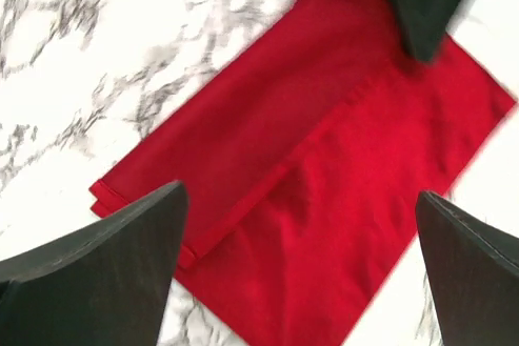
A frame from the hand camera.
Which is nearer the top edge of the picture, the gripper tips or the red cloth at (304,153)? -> the red cloth at (304,153)
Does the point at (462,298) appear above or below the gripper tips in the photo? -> below
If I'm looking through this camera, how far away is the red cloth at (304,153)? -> 259 mm
